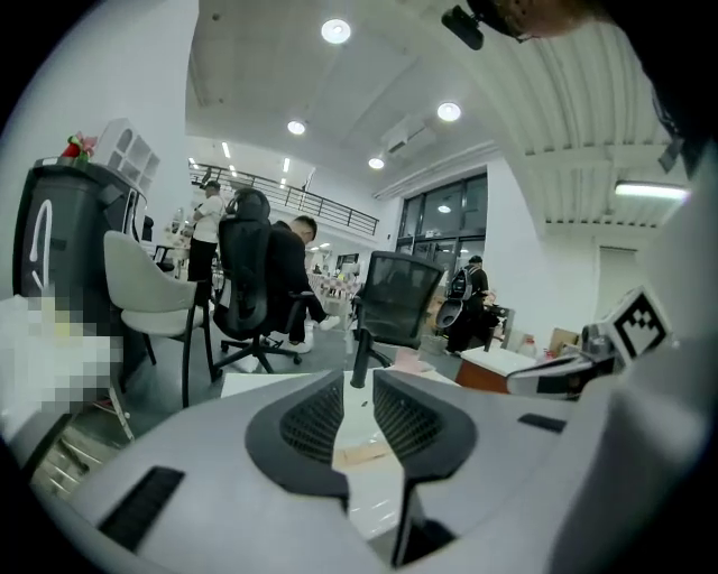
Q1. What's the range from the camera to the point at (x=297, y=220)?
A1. about 1.07 m

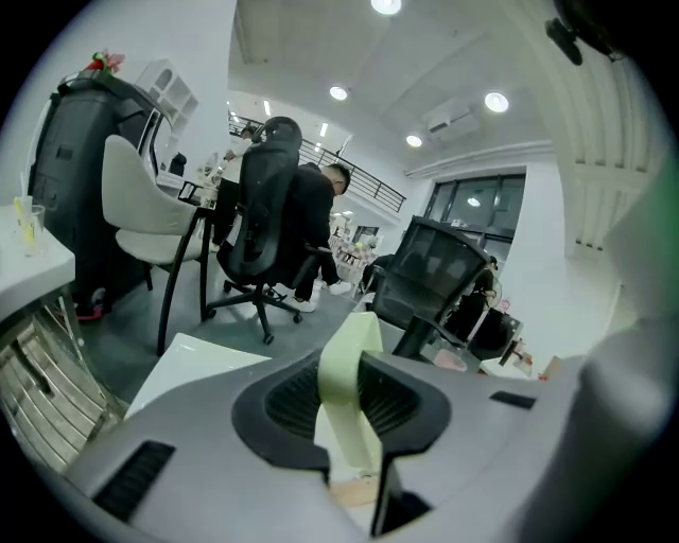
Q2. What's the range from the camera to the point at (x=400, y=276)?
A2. about 0.84 m

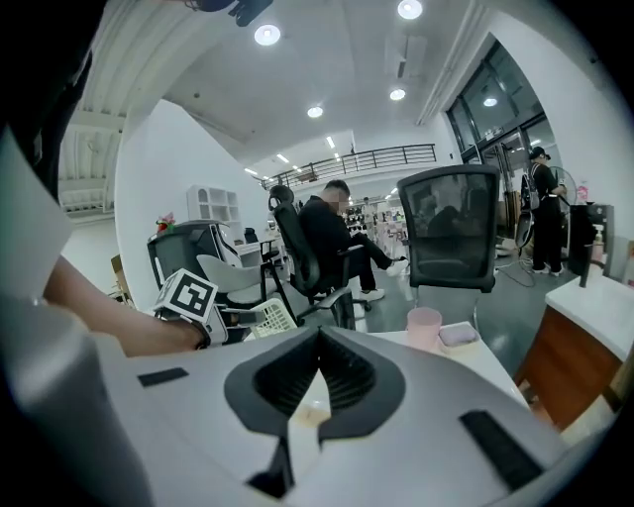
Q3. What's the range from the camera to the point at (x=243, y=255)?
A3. about 2.41 m

